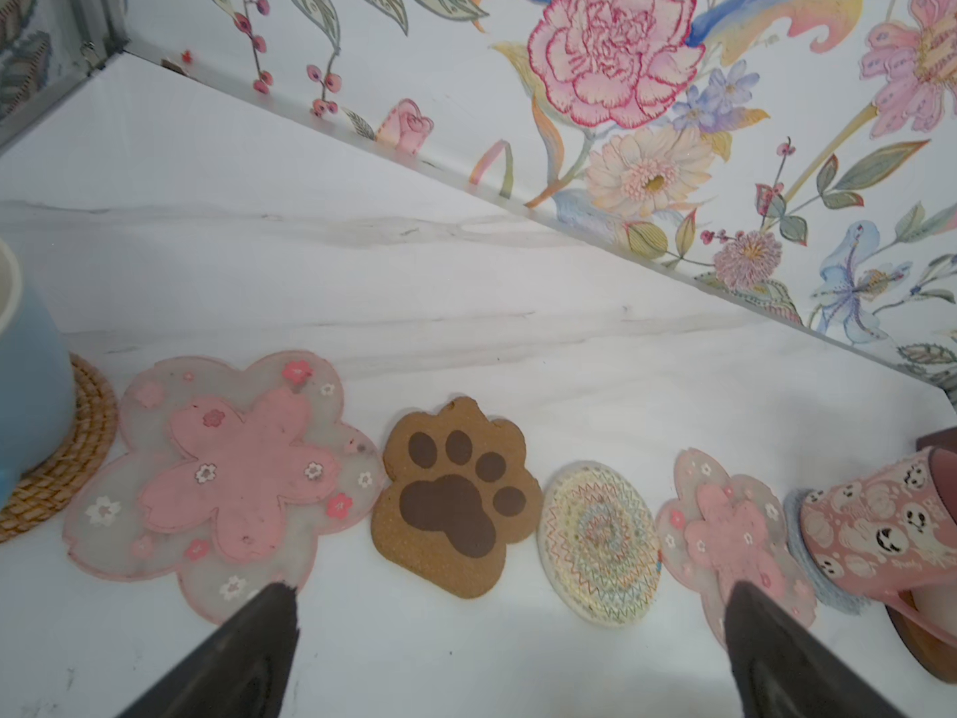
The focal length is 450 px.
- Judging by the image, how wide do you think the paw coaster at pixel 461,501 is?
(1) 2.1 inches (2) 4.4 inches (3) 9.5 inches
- (2)
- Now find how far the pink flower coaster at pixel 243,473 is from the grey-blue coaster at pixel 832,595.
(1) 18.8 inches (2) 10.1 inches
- (1)
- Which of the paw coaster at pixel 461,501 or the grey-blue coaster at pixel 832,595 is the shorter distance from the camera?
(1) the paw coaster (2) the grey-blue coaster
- (1)
